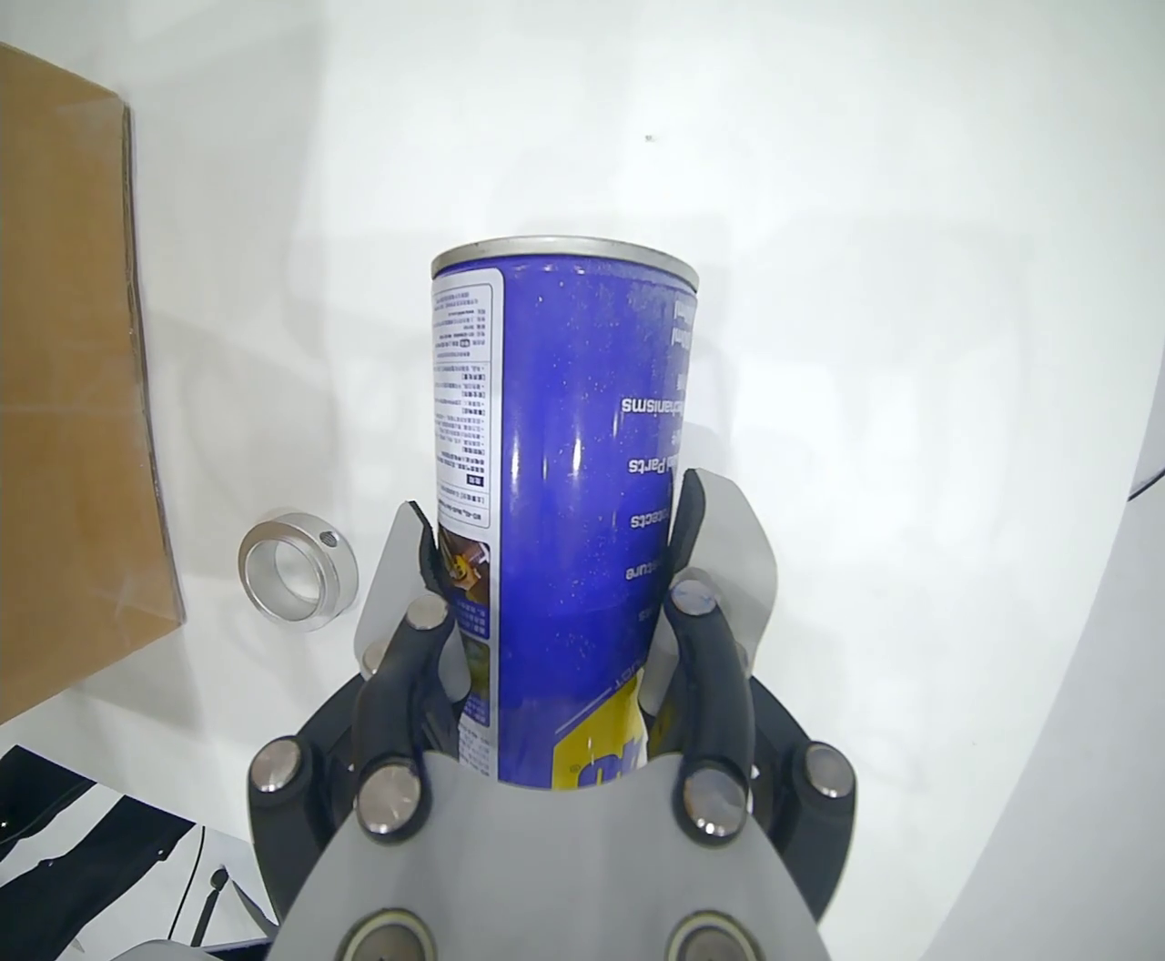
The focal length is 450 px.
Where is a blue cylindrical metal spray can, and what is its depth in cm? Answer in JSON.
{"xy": [564, 410], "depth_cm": 7.8}
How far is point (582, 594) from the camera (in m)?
0.087
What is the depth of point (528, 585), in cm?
8.6
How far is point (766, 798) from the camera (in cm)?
6.7
